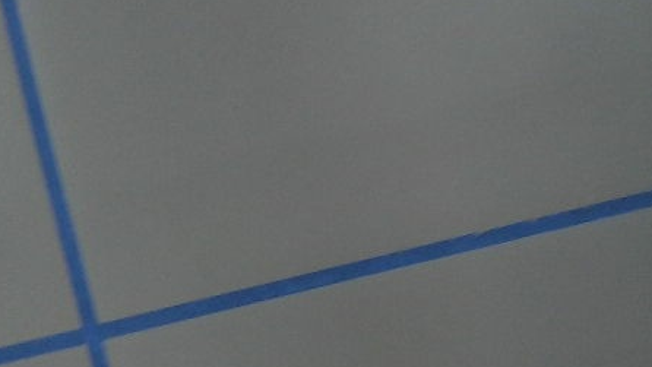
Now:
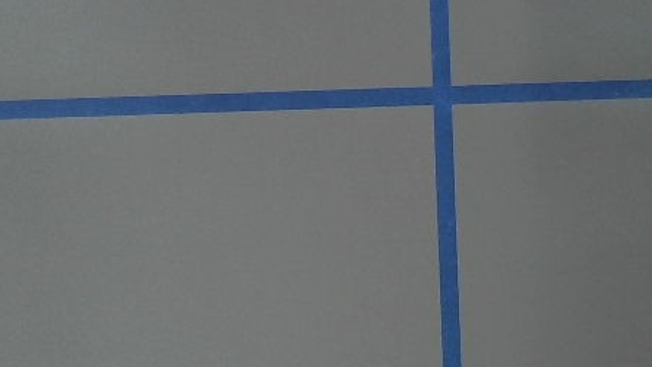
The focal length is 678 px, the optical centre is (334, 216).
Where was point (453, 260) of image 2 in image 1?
out of view
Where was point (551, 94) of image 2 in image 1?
[193, 310]
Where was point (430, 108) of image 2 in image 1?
[86, 346]
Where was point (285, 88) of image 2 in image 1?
out of view
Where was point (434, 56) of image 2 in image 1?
[81, 298]
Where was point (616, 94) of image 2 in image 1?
[251, 299]
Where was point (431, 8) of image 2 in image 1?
[71, 255]
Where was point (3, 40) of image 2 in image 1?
out of view
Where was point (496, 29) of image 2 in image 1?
[132, 263]
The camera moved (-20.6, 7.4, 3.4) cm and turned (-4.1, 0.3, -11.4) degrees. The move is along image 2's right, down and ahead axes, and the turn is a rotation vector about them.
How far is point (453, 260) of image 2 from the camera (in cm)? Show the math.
Match in image 1: out of view, so can't triangulate
Depth by eye ≈ 36.2 cm
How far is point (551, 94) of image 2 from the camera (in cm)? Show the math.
Match in image 1: (193, 310)
Lens distortion: small
With the camera's turn undone = (193, 310) rotated by (4.1, -0.3, 11.4) degrees = (179, 232)
Disparity in x = 179 - 551 = -372 px
Pixels from centre = 179 - 334 = -155 px
Depth = (focal length * move right - pixels from centre * move ahead) / disparity = (678 * (-20.6) - (-155) * 3.4) / (-372) = (-13966.8 - (-527)) / (-372) = -13439.8 / (-372) = 36.1 cm
